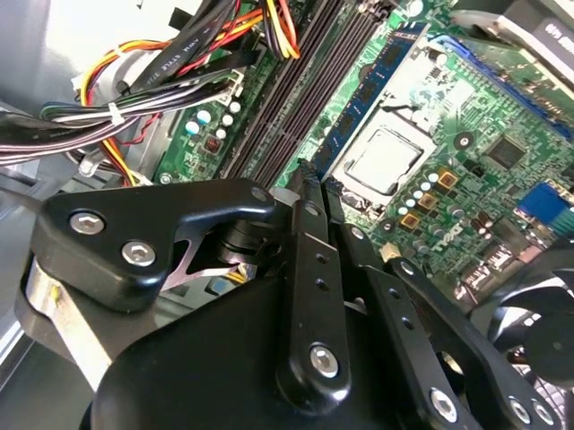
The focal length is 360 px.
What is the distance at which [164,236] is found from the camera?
0.259ft

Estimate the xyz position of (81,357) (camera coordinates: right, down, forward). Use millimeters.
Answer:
(-40, 28, 69)

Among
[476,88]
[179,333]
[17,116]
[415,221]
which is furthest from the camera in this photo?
[415,221]

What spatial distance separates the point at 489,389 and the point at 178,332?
0.071 metres

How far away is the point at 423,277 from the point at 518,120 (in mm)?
155

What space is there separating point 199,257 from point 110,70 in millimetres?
162

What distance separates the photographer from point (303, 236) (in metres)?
0.100

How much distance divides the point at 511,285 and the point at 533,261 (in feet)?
0.065

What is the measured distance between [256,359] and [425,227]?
0.217 meters

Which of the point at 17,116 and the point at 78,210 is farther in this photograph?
the point at 17,116

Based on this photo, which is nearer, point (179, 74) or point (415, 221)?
point (179, 74)

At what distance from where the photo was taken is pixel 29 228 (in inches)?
6.10

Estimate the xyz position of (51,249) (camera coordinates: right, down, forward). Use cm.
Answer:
(-4.5, 0.7, 6.7)

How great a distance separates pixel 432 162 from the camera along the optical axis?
227mm

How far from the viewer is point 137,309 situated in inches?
2.78

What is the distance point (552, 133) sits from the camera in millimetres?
218

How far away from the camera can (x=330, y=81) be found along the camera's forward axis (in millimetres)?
196

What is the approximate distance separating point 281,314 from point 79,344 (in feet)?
0.132

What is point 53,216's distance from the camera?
6.9 cm

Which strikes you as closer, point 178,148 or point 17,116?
point 17,116

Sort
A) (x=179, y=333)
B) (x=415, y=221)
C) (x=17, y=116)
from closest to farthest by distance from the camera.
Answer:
(x=179, y=333), (x=17, y=116), (x=415, y=221)

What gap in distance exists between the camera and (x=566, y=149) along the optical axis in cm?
22.3

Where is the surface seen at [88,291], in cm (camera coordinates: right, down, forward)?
(-3.8, 1.5, 6.9)
